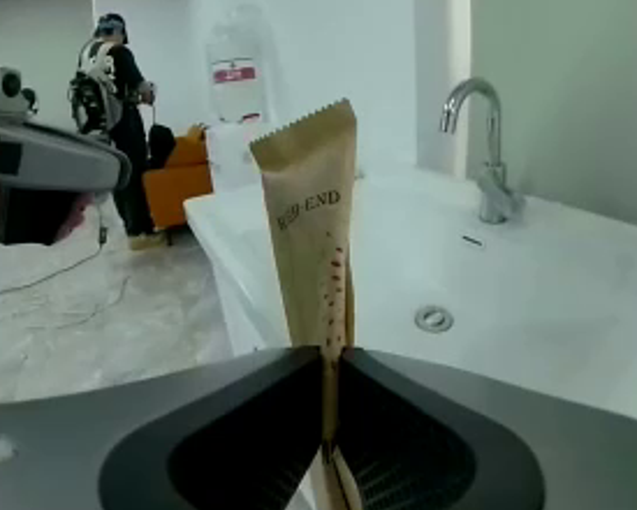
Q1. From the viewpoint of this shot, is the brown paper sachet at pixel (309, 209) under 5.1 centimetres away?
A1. nope

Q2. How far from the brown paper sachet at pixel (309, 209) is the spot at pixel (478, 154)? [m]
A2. 0.820 metres

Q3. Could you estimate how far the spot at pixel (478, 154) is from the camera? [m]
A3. 0.799 metres

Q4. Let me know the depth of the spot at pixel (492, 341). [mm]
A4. 512 millimetres

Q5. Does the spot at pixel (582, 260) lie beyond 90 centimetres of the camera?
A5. nope

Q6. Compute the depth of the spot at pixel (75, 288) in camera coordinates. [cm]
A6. 199.3 centimetres

